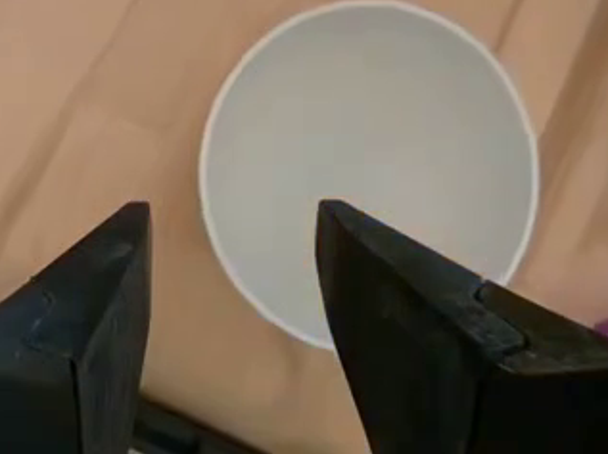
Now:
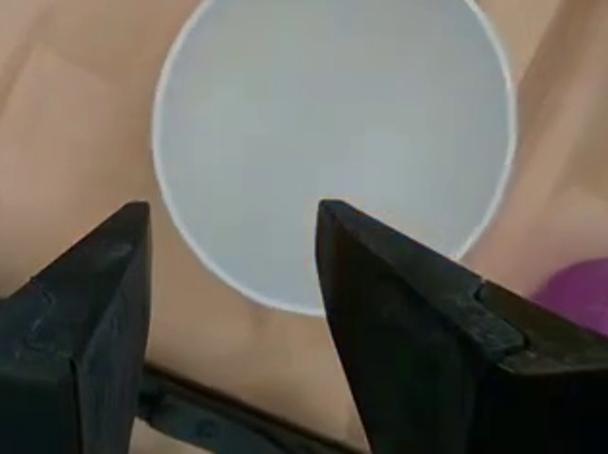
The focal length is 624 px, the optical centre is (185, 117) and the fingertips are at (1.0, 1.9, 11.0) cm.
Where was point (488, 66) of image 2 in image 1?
[509, 116]
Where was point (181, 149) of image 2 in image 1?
[226, 195]
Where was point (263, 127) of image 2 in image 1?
[300, 175]
